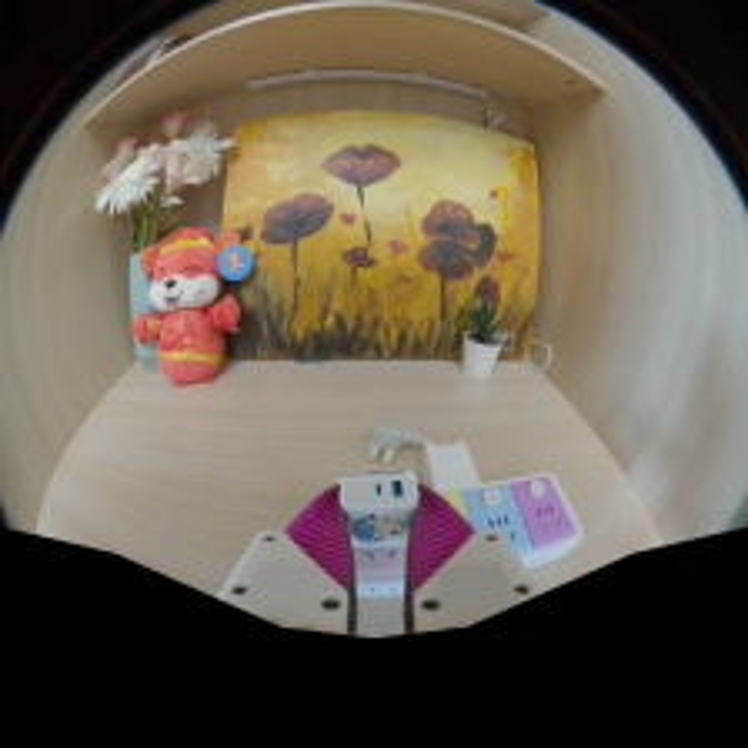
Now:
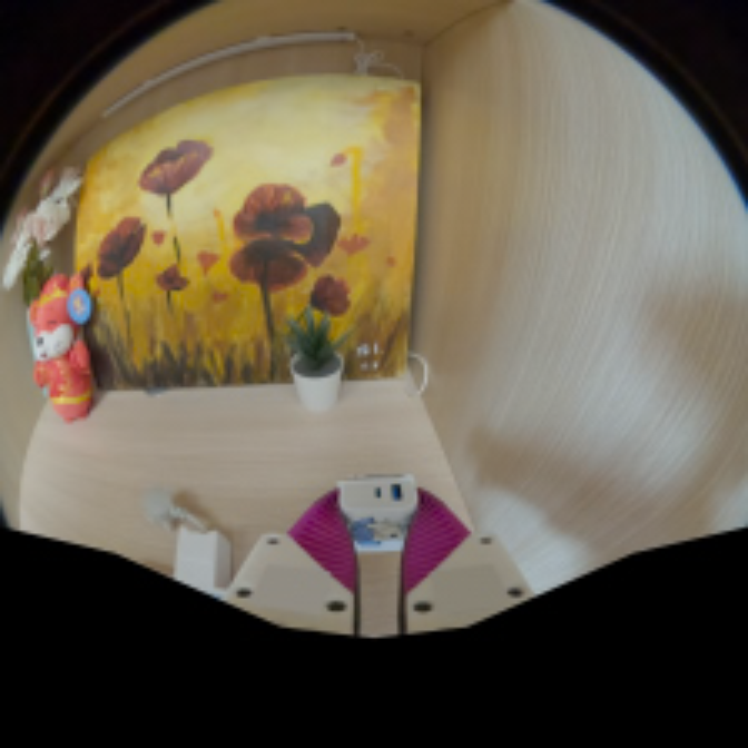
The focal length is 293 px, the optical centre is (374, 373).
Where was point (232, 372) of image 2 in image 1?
[403, 345]
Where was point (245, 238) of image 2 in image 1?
[430, 237]
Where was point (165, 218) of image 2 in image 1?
[356, 204]
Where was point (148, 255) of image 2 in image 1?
[334, 231]
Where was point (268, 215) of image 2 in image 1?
[449, 224]
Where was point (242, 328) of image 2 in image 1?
[420, 308]
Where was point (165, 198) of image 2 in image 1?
[356, 188]
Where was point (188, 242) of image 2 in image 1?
[380, 229]
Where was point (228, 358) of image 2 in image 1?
[402, 333]
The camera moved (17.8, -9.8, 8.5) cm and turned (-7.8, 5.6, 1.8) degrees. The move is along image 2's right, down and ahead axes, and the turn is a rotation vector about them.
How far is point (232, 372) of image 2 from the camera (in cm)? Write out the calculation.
In image 1: (403, 345)
Lens distortion: too large to triangulate
Depth by eye ≈ 34.1 cm
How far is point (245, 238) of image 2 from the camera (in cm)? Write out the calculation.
In image 1: (430, 237)
Lens distortion: too large to triangulate
Depth by eye ≈ 27.1 cm
